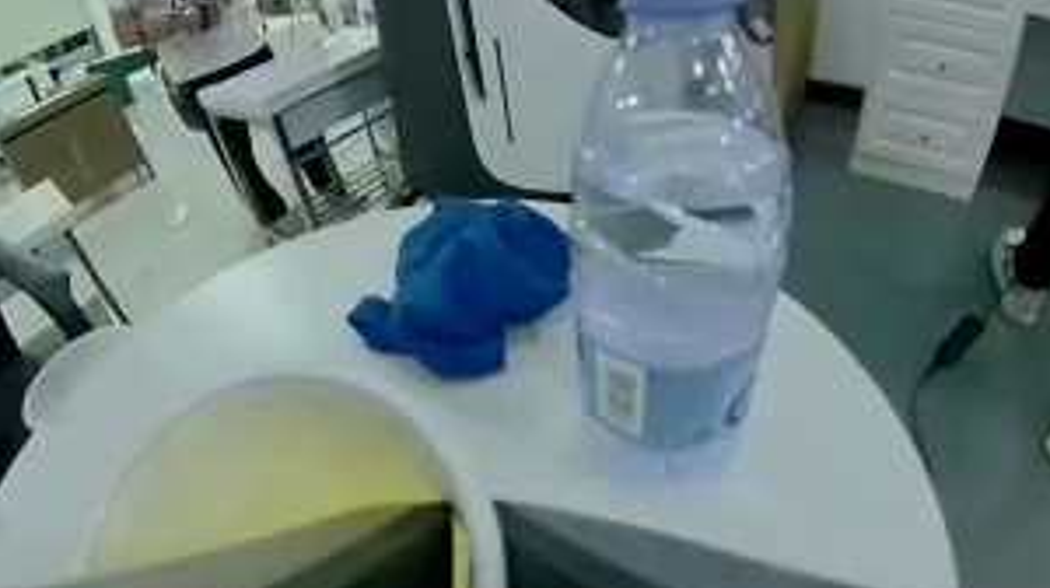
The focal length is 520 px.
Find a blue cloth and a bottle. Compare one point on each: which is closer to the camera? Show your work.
Blue cloth: pixel (477, 271), depth ≈ 26.9 cm
Bottle: pixel (677, 166), depth ≈ 12.2 cm
Comparison: 12.2 < 26.9
Closer to the camera: bottle
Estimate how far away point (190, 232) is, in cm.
239.6
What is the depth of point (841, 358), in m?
0.22
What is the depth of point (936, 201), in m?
1.23
